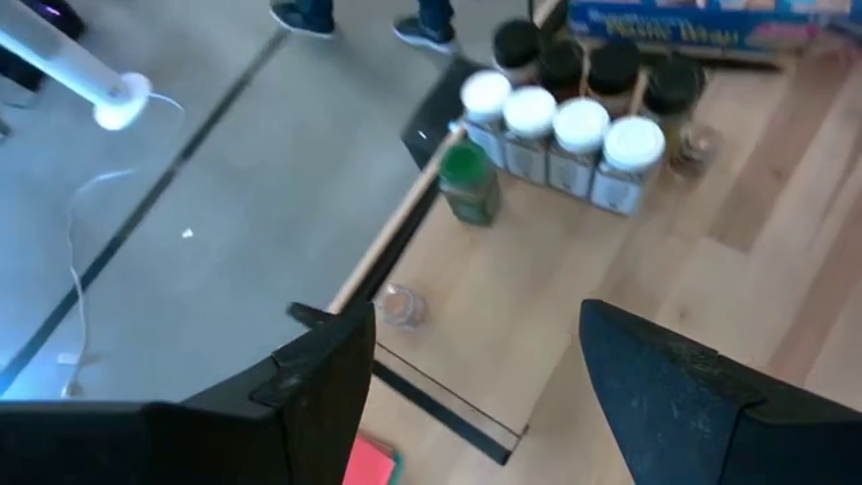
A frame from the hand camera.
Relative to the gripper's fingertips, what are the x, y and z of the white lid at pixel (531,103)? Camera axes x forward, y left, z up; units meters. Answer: (0.272, -0.075, 0.144)
